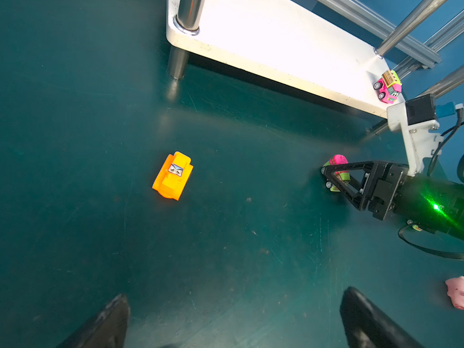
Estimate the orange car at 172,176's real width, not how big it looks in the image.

2.8 cm

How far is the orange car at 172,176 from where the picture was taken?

20.8 cm

